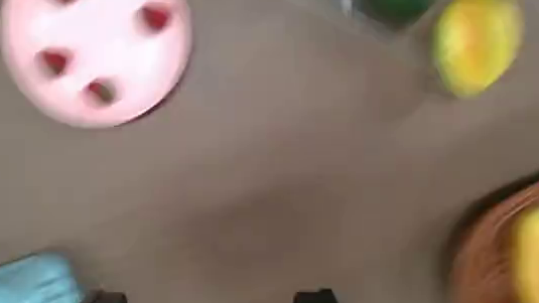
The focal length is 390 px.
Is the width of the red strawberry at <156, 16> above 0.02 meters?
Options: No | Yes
Yes
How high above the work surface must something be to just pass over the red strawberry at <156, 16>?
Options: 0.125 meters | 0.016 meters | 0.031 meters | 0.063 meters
0.016 meters
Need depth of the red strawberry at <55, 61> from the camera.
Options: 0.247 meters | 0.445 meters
0.445 meters
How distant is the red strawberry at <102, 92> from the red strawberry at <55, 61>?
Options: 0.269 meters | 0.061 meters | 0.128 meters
0.061 meters
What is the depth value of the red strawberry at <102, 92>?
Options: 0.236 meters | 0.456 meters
0.456 meters
